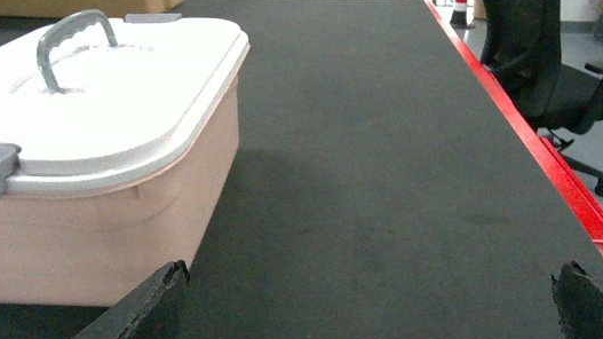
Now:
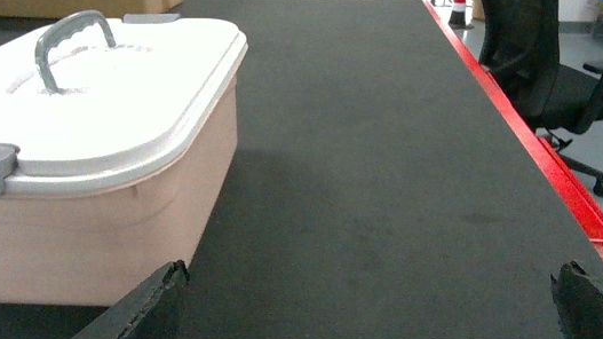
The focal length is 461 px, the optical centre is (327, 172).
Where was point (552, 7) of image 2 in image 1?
[553, 7]
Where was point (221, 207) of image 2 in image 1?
[222, 207]
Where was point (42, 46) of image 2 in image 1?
[44, 45]
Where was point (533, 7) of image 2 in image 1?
[535, 7]
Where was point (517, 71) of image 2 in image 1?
[519, 71]
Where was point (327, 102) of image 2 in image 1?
[329, 102]
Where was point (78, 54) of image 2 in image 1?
[79, 53]
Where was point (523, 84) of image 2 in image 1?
[525, 83]
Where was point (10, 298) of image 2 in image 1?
[12, 298]
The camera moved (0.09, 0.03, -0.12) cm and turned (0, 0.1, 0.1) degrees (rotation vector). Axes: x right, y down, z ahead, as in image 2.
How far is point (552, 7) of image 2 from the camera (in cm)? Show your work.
Match in image 1: (553, 7)
Lens distortion: small
Corrected for the turn = (553, 7) rotated by (0, -0.1, -0.1) degrees = (552, 7)
Disparity in x = 552 - 552 = 0 px, too small to triangulate
Depth ≈ 145.3 cm
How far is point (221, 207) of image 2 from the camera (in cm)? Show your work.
Match in image 1: (222, 207)
Lens distortion: small
Corrected for the turn = (222, 207) rotated by (0, -0.1, -0.1) degrees = (221, 207)
Disparity in x = 221 - 221 = 0 px, too small to triangulate
Depth ≈ 48.9 cm
